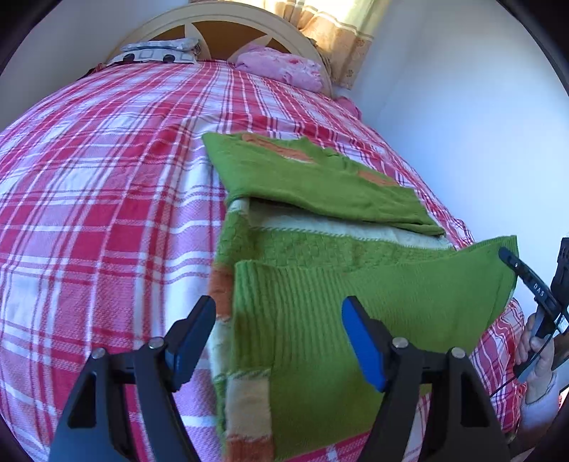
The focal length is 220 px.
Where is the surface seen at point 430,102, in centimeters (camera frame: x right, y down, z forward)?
(127.8, -118.5, 120.2)

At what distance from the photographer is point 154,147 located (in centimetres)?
24.2

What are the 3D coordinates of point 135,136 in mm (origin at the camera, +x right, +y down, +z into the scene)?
(-215, -160, 247)

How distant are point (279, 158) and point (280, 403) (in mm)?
274

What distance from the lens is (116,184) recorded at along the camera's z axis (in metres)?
0.18

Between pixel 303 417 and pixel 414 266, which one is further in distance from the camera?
pixel 414 266

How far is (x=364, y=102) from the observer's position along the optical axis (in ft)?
5.34

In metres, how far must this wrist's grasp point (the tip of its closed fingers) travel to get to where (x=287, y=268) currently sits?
0.04

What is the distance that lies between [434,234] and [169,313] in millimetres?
425

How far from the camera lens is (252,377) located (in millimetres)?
105

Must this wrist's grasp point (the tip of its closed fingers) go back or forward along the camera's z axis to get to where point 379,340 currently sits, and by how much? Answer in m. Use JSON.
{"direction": "back", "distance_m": 0.056}

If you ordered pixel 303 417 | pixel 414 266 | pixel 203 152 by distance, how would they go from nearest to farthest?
pixel 303 417 < pixel 414 266 < pixel 203 152

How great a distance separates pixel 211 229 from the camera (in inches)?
7.28

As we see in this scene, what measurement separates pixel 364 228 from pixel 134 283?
245 millimetres

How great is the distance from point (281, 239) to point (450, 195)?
163.1 cm

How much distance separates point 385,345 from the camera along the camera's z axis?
0.07 m

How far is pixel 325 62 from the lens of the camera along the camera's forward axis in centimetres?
129.8

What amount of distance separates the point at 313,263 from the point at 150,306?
135mm

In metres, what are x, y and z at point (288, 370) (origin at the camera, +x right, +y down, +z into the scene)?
(0.006, 0.077, 0.115)

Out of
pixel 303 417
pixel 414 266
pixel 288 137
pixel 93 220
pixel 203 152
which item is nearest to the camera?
pixel 303 417

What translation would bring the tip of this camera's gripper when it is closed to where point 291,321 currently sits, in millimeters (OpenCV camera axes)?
(9, 16, 5)

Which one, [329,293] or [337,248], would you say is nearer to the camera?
[329,293]

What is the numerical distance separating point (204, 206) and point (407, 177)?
2.014 feet

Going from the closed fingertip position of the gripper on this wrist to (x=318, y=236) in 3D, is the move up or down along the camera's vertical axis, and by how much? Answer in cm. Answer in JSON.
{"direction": "up", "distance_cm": 4.1}

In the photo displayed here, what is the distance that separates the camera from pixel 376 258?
8.53 inches

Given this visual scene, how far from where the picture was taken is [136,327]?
0.12 m

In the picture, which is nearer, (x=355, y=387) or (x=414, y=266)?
(x=355, y=387)
